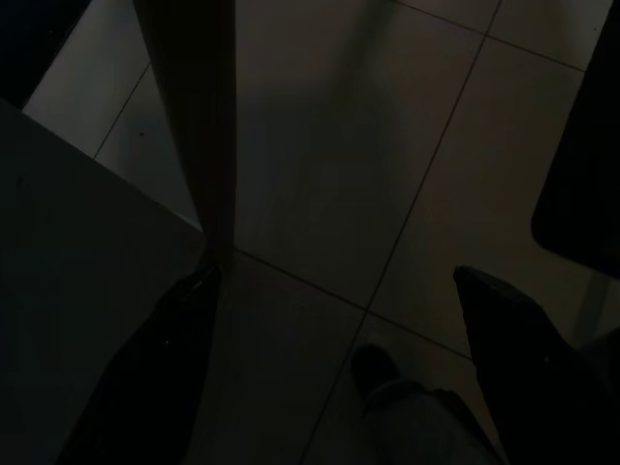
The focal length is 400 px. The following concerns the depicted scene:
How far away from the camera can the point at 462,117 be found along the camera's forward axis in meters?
0.752

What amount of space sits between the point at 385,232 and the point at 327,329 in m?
0.198

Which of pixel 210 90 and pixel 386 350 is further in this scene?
pixel 386 350

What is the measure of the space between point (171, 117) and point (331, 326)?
491 millimetres

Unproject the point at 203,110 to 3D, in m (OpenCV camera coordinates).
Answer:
(-0.067, -0.076, 0.248)

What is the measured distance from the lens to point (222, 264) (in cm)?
64.5

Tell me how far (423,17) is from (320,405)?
2.509 ft

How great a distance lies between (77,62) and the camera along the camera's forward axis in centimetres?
79.4

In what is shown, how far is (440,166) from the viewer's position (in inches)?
28.79

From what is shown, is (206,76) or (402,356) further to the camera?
(402,356)

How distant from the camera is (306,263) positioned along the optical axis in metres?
0.693

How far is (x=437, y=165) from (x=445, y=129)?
7.5 cm

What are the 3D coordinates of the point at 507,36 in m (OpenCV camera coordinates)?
(0.391, -0.391, 0.786)

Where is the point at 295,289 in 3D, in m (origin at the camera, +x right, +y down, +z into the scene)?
(-0.027, 0.099, 0.688)

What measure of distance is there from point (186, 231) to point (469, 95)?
0.585 metres

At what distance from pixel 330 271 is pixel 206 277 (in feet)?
1.950

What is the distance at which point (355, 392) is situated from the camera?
652mm

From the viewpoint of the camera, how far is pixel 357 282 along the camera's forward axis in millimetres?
685

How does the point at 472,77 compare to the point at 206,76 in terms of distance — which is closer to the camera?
the point at 206,76

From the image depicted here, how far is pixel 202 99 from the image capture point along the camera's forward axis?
0.784 feet

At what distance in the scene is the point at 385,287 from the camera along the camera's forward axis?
682 mm
